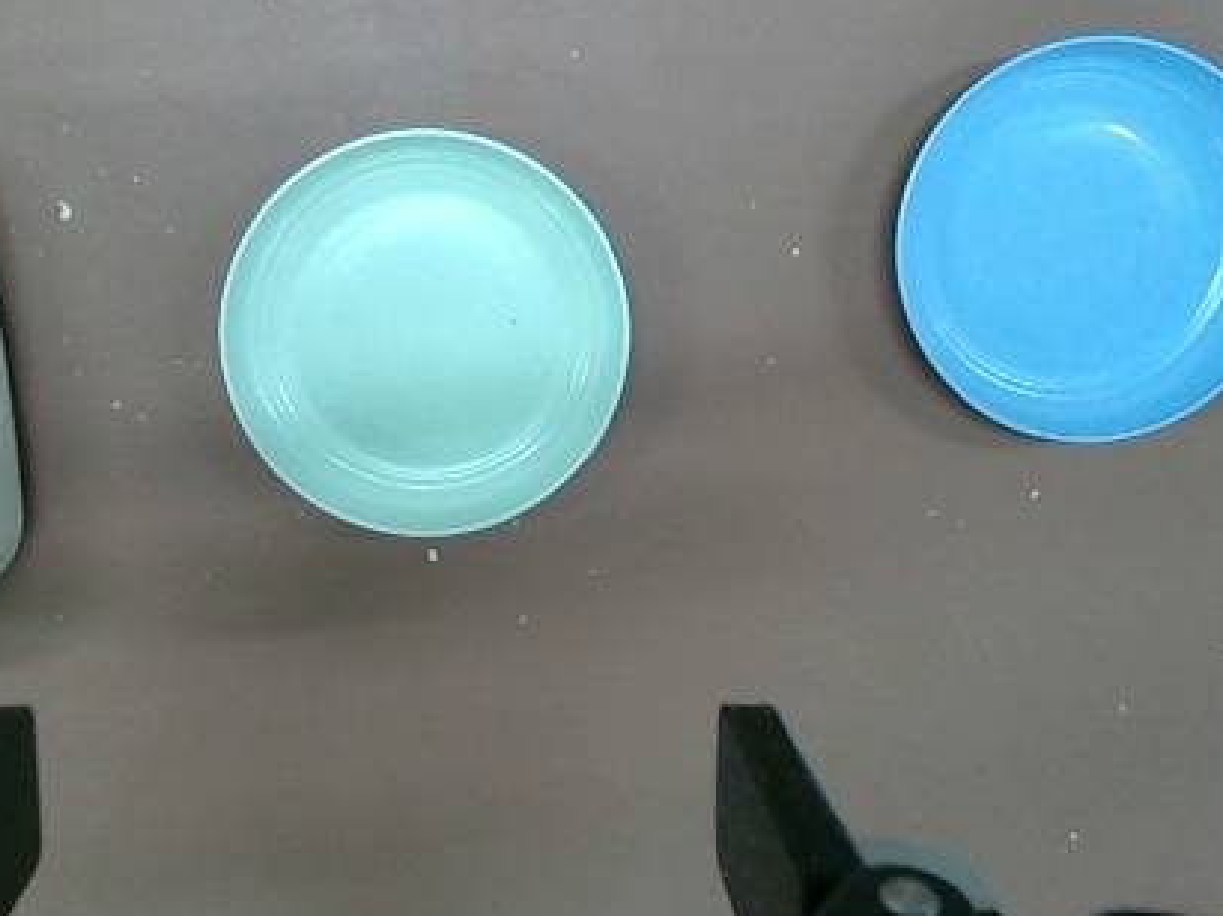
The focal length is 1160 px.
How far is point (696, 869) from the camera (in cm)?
61.7
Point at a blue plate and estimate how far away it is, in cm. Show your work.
Location: (1096, 237)
Edges: (1097, 37), (1097, 440)
Size in the image = 440 - 37 = 403 px
True size ≈ 19.8 cm
Depth = focal length × true size / size in the image = 1160 × 19.8 / 403 = 57.0 cm
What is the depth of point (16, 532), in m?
0.578
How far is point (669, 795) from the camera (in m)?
0.613
